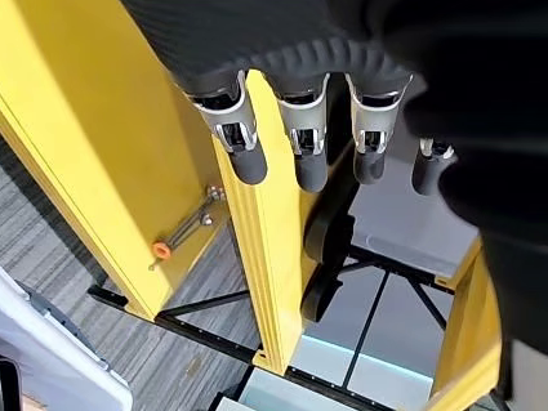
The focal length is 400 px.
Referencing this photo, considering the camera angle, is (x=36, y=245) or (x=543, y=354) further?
(x=36, y=245)

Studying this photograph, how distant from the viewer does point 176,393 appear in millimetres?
1503

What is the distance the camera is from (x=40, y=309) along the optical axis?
0.411 metres

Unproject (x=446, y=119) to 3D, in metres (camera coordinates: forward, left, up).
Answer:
(0.065, -0.028, 0.014)

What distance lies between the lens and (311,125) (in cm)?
17.1

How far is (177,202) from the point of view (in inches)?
37.75

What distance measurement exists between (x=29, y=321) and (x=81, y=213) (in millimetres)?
378

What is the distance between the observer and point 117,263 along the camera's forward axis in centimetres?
84.5

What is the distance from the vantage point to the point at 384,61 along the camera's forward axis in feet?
0.351

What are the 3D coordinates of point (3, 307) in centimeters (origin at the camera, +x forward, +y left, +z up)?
(36.8, 22.7, -8.9)

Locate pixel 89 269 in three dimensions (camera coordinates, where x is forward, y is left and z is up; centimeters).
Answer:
(104.4, 44.4, -16.3)

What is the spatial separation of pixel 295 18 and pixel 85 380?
0.529 meters

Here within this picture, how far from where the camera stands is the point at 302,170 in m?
0.214

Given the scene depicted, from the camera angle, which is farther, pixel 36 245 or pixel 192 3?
pixel 36 245

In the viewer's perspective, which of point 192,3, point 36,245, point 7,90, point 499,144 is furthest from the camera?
point 36,245

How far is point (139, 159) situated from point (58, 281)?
38.1 cm

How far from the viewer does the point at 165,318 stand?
1014 mm

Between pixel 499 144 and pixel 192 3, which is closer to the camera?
pixel 499 144

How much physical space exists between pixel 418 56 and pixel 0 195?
0.924 m

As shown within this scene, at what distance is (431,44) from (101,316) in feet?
3.922

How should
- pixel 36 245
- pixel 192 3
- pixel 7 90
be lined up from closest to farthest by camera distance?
pixel 192 3
pixel 7 90
pixel 36 245

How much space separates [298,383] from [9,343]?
67.1 centimetres

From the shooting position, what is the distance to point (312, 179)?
0.734 ft
